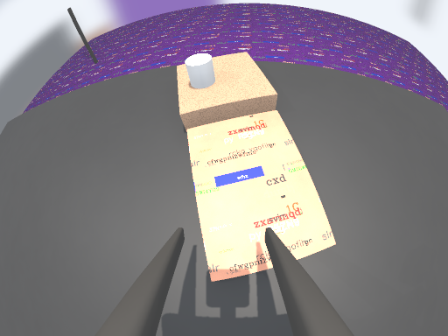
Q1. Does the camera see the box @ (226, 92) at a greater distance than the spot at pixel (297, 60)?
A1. no

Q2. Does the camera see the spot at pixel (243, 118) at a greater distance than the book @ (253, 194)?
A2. yes

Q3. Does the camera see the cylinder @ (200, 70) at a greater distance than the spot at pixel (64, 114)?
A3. no

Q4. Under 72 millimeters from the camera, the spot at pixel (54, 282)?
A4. no

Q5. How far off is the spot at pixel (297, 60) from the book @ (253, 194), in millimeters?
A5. 1700

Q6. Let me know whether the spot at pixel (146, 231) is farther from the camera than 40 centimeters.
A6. no

